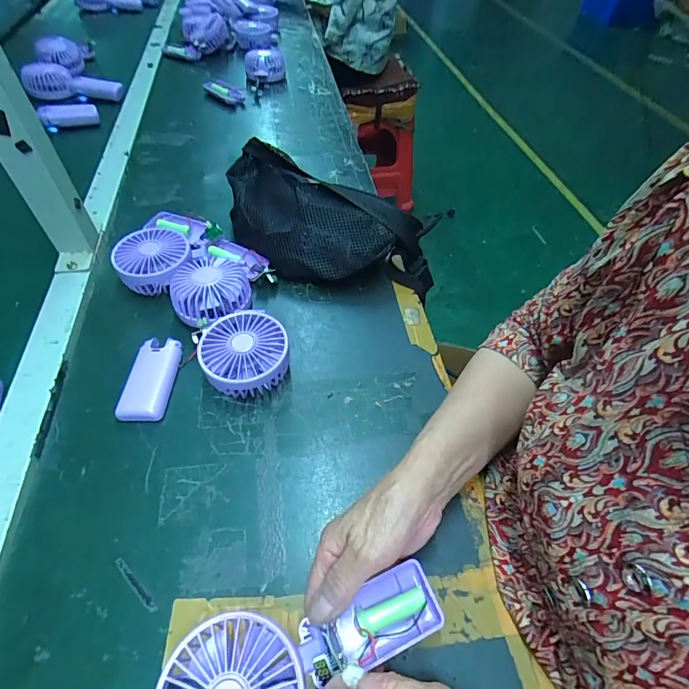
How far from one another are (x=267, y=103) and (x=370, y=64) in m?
0.833

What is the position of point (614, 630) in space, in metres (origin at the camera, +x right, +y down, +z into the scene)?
(0.142, 0.150, 0.210)

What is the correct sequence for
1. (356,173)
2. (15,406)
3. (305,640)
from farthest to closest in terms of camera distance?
(356,173), (15,406), (305,640)

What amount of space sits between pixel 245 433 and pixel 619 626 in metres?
0.302

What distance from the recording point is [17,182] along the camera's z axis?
1.430 feet

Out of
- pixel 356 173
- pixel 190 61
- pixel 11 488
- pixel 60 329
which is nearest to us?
pixel 11 488

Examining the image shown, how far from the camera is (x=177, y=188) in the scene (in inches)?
25.39

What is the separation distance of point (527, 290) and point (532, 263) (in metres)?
0.202

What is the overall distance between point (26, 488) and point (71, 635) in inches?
5.00

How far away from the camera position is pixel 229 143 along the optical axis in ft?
2.297

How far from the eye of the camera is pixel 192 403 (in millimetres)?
398

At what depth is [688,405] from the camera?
0.622 feet

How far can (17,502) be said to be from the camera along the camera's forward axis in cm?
33.0

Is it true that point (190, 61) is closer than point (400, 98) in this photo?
Yes

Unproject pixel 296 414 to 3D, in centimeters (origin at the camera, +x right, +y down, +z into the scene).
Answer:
(-4.8, 6.9, 39.3)

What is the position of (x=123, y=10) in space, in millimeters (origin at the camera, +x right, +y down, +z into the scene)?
(-680, -1027, 1225)

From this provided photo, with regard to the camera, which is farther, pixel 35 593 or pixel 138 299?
pixel 138 299

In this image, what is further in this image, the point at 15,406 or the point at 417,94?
the point at 417,94

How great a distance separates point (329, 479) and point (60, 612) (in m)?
0.218

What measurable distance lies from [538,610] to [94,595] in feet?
1.056

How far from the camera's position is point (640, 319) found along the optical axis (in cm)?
21.8

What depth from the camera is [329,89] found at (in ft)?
3.118

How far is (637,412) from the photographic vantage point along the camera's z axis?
211mm
